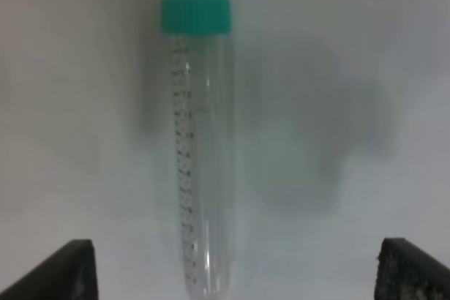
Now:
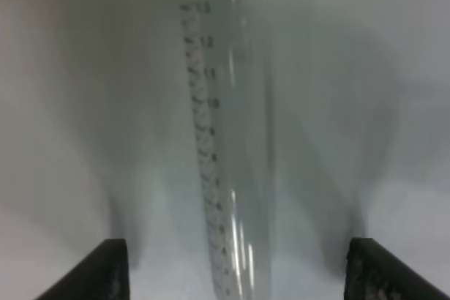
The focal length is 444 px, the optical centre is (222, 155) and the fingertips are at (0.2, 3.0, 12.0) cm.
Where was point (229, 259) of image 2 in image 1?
[196, 253]
